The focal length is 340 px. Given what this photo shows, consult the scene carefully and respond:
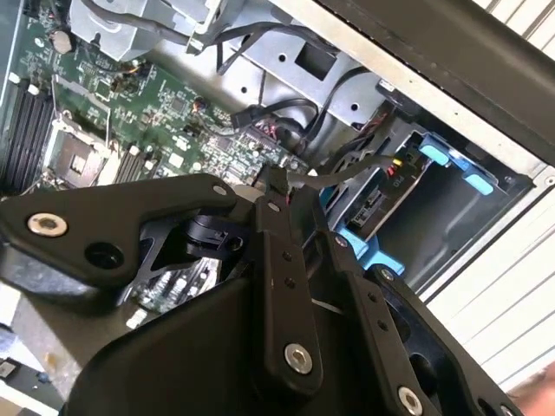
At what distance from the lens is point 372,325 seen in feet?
0.26

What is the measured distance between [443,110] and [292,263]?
5.08 inches

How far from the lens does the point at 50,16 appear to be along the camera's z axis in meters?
0.33

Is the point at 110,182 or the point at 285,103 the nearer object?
the point at 285,103

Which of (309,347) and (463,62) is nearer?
(309,347)

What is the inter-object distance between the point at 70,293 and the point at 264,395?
0.04 m

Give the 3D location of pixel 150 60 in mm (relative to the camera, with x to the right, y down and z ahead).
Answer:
(-125, -146, 339)

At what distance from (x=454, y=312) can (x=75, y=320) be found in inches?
17.37

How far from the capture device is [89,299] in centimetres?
6.4

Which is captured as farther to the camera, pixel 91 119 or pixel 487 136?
pixel 91 119

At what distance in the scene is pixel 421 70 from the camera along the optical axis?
16.5cm

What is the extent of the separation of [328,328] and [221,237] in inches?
1.70

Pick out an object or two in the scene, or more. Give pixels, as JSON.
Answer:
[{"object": "grey flat cable", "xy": [347, 171]}]

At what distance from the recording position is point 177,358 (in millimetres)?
61

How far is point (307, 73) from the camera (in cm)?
23.9

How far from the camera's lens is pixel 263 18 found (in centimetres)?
22.1

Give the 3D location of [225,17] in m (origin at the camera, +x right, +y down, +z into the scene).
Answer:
(-0.031, -0.115, 0.207)

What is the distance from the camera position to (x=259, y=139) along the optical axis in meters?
0.34
